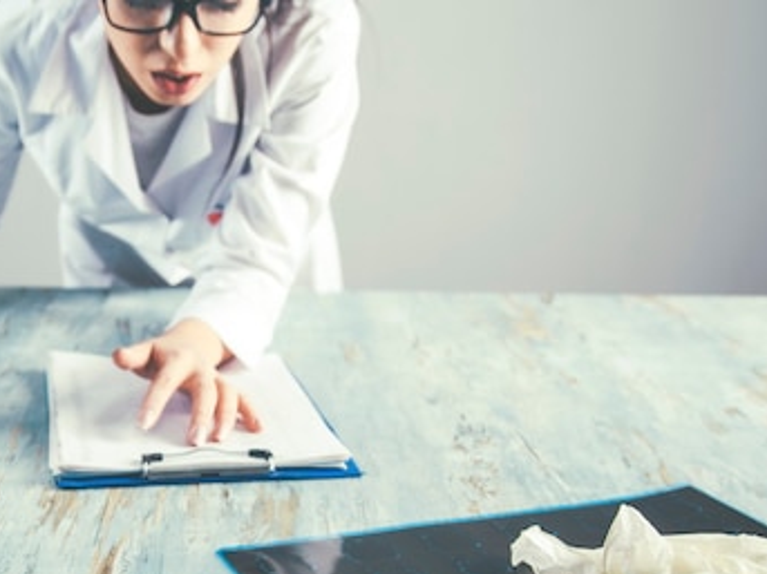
**I'd like the distance from the camera to the spot at (260, 467).
A) 7.2 feet
B) 4.0 feet
C) 22.8 feet
D) 12.8 feet**
B

**Estimate the camera's range to the clipboard near (166, 447).
A) 4.1 feet
B) 1.9 feet**
A

**Which is closer to where the photo was taken from, the spot at (289, 21) or the clipboard clip?
A) the spot at (289, 21)
B) the clipboard clip**
B

**Depth estimate for the spot at (571, 563), please.
A) 0.8 feet
B) 3.5 feet
C) 0.4 feet
D) 1.6 feet**
B

